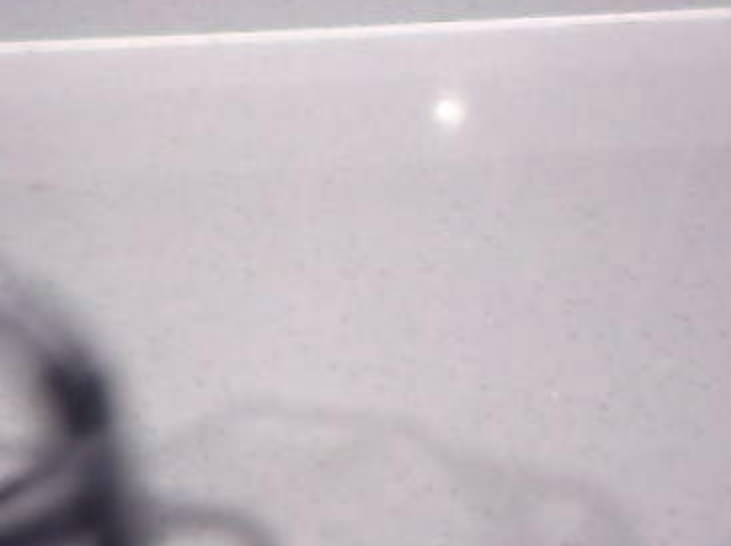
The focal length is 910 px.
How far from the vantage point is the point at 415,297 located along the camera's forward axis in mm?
208

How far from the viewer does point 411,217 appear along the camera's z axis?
0.233 meters

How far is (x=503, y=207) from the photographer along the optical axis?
23.8 cm

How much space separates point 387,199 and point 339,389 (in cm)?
7.1

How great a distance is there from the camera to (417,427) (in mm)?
176

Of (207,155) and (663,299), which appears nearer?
(663,299)

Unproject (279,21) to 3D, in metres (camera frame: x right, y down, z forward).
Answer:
(-0.029, -0.084, 0.309)

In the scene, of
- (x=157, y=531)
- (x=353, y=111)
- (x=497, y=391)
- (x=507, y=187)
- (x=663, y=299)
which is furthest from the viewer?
(x=353, y=111)

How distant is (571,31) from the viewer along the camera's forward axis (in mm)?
323

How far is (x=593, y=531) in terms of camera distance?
15.9 centimetres

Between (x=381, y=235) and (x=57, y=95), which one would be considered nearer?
(x=381, y=235)

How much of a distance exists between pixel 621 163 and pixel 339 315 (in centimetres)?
10.1

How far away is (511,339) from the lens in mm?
198

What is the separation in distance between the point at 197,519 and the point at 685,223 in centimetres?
14.5

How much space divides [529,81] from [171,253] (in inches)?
5.36

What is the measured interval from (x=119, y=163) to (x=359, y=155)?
6.6cm

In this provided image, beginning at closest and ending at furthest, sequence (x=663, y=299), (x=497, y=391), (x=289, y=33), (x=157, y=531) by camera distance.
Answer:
(x=157, y=531) → (x=497, y=391) → (x=663, y=299) → (x=289, y=33)

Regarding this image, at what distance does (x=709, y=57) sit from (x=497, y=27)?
6.9 centimetres

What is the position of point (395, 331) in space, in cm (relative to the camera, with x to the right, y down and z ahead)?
(0.7, 1.3, 19.8)

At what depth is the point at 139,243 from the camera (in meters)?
0.220

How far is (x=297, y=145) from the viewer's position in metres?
0.260

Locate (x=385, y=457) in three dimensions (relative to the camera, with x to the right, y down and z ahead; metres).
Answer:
(0.004, 0.035, 0.169)

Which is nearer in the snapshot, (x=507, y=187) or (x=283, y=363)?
(x=283, y=363)
